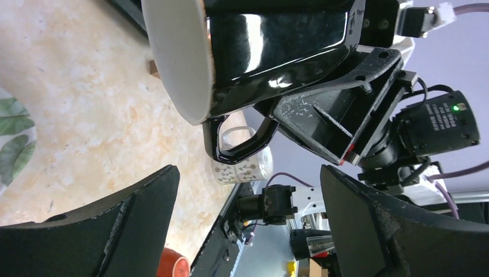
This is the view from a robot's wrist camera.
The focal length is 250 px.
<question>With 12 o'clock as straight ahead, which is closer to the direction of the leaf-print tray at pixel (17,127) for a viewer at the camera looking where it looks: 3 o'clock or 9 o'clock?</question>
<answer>9 o'clock</answer>
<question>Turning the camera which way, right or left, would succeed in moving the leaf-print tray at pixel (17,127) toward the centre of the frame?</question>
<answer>left</answer>
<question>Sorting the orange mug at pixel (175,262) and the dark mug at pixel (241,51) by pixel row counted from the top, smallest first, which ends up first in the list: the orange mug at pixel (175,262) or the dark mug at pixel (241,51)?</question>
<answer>the dark mug</answer>
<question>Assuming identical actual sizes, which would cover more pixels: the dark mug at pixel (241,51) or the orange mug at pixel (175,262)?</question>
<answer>the dark mug</answer>
